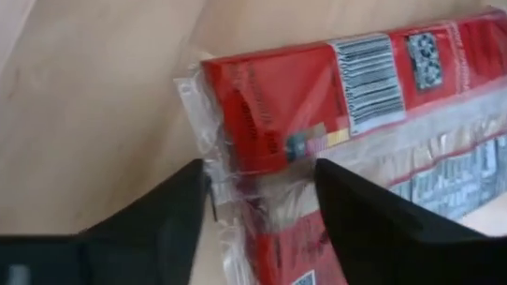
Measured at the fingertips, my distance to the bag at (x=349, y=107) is 3.7 centimeters.
